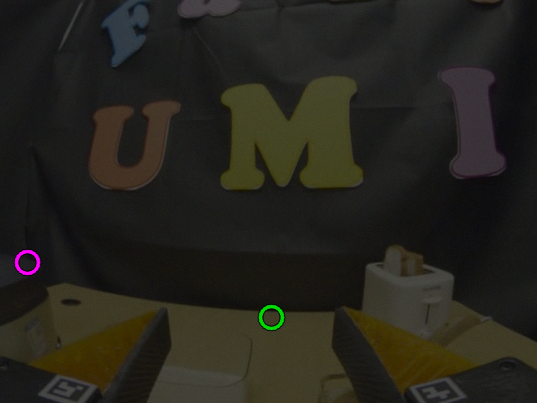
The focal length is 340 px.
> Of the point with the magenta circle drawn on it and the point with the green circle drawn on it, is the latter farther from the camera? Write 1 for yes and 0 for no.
1
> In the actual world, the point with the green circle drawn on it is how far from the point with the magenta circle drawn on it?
Estimated: 56.4 centimetres.
